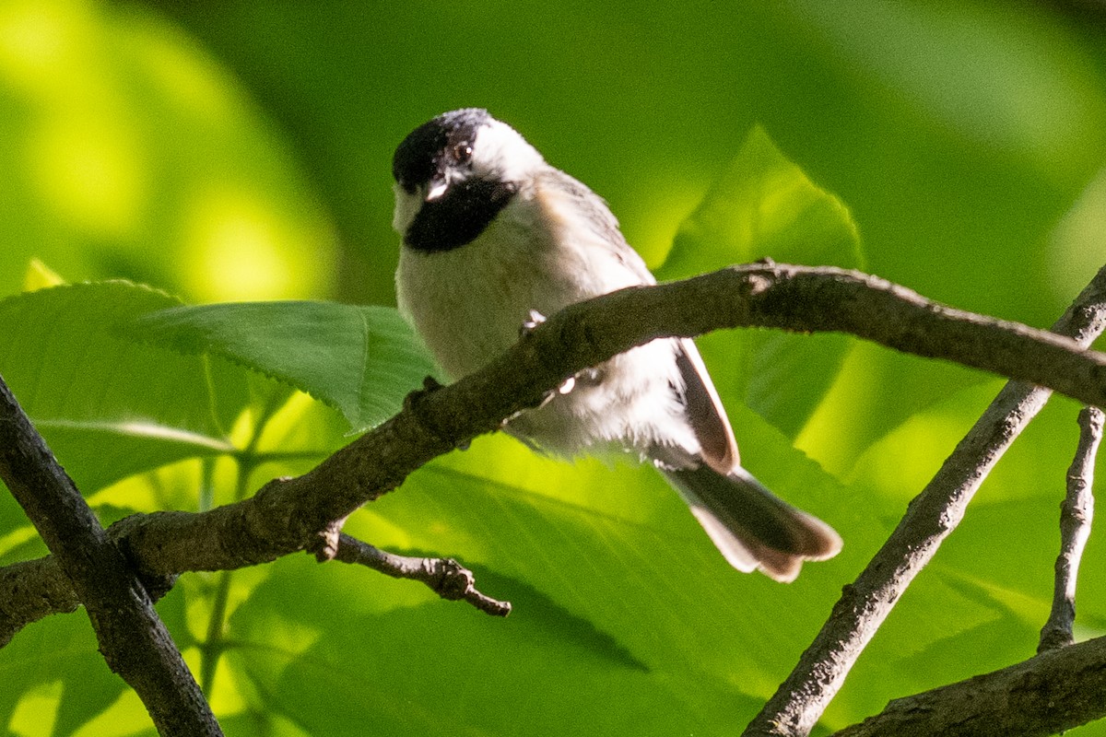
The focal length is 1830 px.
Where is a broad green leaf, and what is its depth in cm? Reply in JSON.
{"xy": [778, 234], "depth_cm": 34.7}
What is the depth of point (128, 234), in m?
0.402
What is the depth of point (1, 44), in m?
0.414
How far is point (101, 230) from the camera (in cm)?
40.2
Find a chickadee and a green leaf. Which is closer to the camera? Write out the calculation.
Chickadee: pixel (544, 267), depth ~ 35.1 cm
Green leaf: pixel (630, 558), depth ~ 30.7 cm
Comparison: 30.7 < 35.1
Answer: green leaf
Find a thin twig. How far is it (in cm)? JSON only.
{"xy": [1073, 531], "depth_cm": 29.4}
